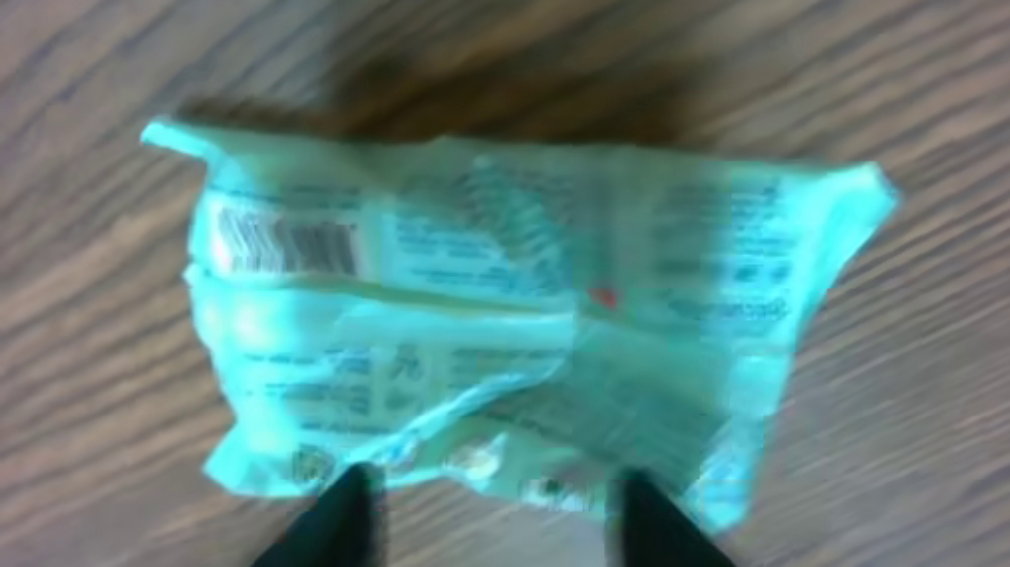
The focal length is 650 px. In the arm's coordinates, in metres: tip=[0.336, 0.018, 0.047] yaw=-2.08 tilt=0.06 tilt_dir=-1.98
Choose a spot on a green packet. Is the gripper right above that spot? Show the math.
Green packet: pixel (454, 353)
Spot straight below the gripper: (488, 322)
Offset right in the picture ~ -0.006 m
Offset up in the picture ~ 0.011 m, ignoring height (the point only appears below the landing spot because of the viewpoint)
Picture right, in the arm's axes = (cos(yaw), sin(yaw)) = (cos(-2.08), sin(-2.08)) = (-0.487, -0.873)
Picture up, in the arm's axes = (-sin(yaw), cos(yaw)) = (0.873, -0.487)
Move = offset right * picture right + offset up * picture up = -0.006 * (-0.487, -0.873) + 0.011 * (0.873, -0.487) = (0.013, 0.000) m
Goal = tip + move = (0.336, 0.018) + (0.013, 0.000) = (0.349, 0.018) m
Distance to move = sqrt(0.013**2 + 0.000**2) = 0.013 m
Lined up (within 0.02 m)? 0.013 < 0.02, so yes
